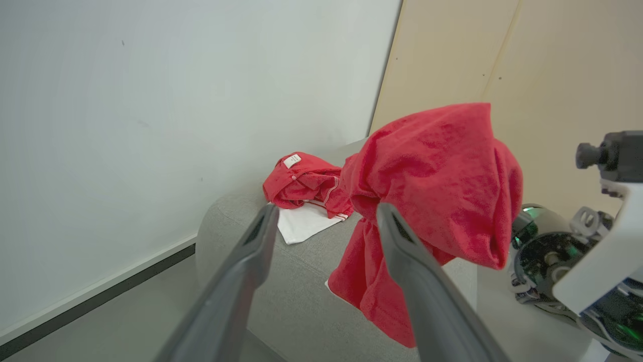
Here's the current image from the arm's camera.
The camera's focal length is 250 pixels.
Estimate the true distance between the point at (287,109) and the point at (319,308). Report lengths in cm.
approx. 74.8 cm
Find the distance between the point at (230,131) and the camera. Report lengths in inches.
approx. 29.4 in
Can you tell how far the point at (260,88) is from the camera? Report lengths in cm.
approx. 78.0 cm
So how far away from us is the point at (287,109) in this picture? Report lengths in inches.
approx. 36.5 in
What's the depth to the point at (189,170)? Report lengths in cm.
approx. 67.9 cm
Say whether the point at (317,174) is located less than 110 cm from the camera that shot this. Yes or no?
yes
